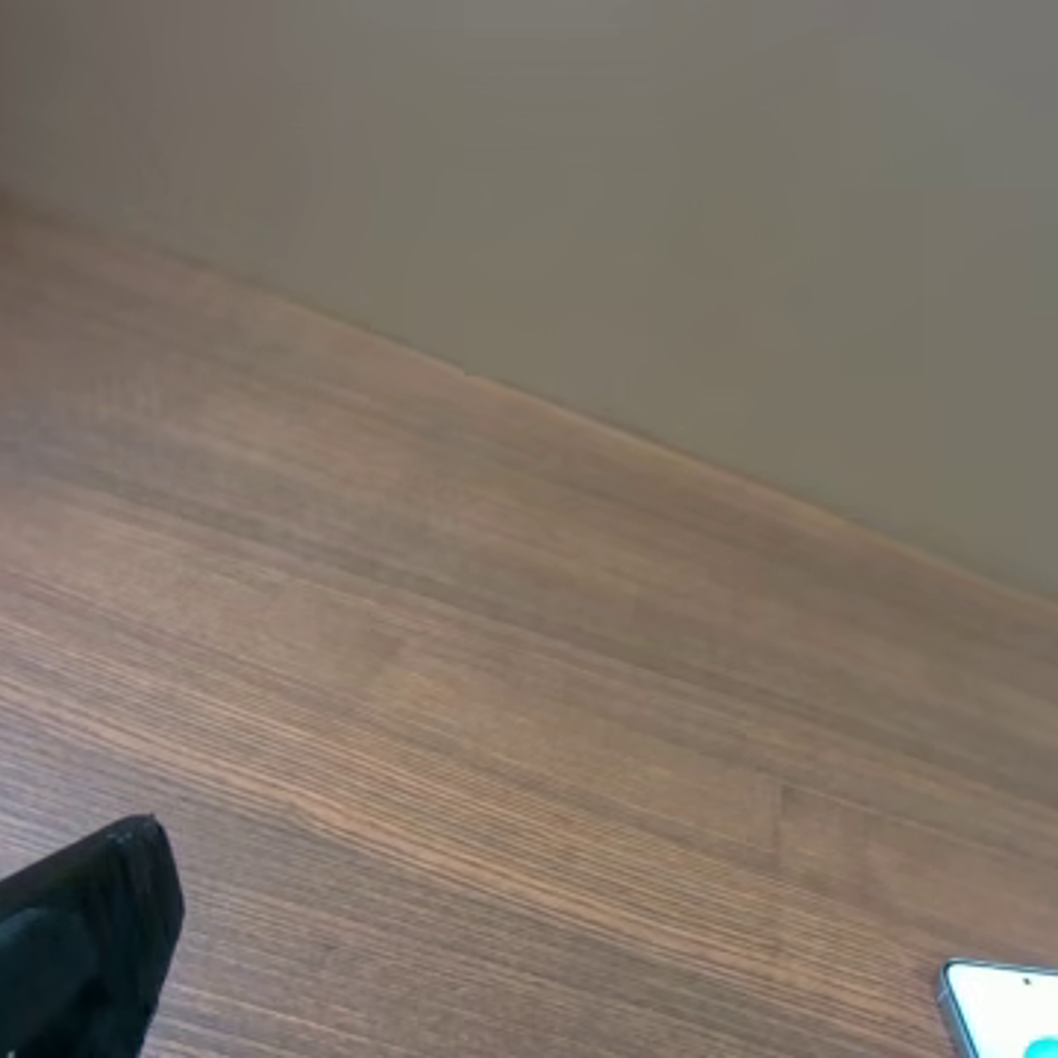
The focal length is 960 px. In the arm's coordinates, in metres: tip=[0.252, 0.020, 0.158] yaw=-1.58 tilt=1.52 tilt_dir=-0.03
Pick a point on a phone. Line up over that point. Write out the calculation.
Phone: pixel (1027, 1012)
Going straight down, the gripper lands: below the image
Error right in the image ~ 0.199 m
Error up in the image ~ 0.135 m
Image right, in the arm's axes = (cos(yaw), sin(yaw)) = (cos(-1.58), sin(-1.58)) = (-0.009, -1.000)
Image up, in the arm's axes = (-sin(yaw), cos(yaw)) = (1.000, -0.009)
Move = error right * image right + error up * image up = 0.199 * (-0.009, -1.000) + 0.135 * (1.000, -0.009) = (0.133, -0.200) m
Target = tip + move = (0.252, 0.020) + (0.133, -0.200) = (0.385, -0.180) m
Length of the move = sqrt(0.133**2 + (-0.200)**2) = 0.240 m
Lined up already (within 0.02 m)? 0.240 >= 0.02, so no
